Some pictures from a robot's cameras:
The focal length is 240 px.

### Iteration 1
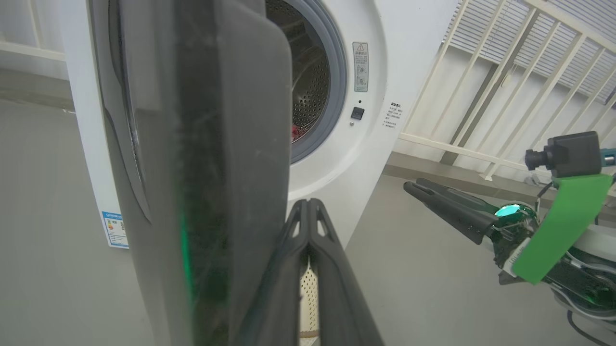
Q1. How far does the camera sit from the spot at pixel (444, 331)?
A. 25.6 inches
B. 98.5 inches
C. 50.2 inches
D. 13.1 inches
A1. A

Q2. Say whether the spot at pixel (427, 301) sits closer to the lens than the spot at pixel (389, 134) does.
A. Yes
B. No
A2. B

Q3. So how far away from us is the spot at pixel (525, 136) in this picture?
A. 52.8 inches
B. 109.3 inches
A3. A

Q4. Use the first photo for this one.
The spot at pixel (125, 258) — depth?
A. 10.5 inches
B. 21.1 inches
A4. B


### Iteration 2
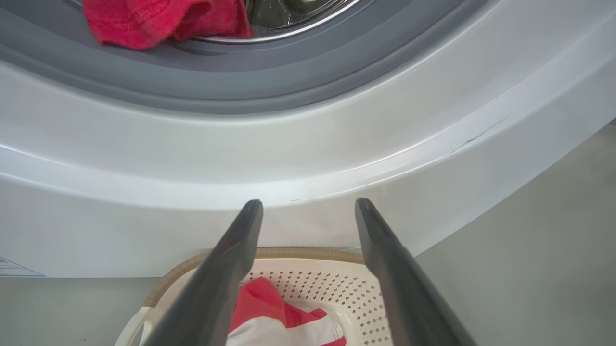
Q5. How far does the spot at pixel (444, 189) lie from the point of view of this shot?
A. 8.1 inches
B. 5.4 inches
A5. A

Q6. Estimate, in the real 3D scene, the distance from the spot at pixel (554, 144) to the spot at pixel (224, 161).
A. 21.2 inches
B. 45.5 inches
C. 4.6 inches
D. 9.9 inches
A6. D

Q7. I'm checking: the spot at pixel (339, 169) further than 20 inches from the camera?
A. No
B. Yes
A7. A


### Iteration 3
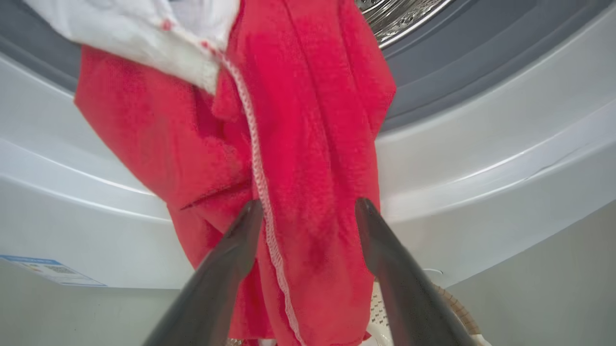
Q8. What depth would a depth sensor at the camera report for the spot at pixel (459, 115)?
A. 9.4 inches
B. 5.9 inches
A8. B

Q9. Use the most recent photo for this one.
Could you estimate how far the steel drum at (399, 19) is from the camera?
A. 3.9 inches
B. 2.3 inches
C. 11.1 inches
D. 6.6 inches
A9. D

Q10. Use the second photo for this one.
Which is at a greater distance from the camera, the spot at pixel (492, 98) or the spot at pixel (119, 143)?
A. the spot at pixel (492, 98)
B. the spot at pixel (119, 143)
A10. B

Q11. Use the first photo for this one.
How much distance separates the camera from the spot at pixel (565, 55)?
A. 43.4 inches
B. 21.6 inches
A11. A

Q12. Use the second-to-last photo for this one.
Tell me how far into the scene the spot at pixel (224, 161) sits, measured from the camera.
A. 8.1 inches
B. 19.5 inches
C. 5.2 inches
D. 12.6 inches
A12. A

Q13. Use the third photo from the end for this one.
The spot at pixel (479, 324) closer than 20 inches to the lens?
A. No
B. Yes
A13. A

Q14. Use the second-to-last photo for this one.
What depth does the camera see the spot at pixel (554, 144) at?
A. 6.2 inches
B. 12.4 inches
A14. A

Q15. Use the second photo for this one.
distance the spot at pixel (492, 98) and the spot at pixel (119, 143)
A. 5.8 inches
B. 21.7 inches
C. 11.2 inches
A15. C

